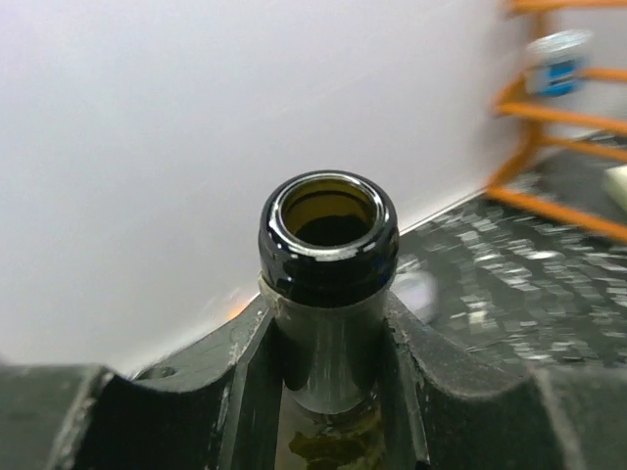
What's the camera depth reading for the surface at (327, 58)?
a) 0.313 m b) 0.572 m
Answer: b
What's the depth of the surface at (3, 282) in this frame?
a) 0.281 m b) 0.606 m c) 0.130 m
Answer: b
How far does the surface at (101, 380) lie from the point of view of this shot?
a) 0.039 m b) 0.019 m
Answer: a
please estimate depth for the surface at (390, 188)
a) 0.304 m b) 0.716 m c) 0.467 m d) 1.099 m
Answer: b
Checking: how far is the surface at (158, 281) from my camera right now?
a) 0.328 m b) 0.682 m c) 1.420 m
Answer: b
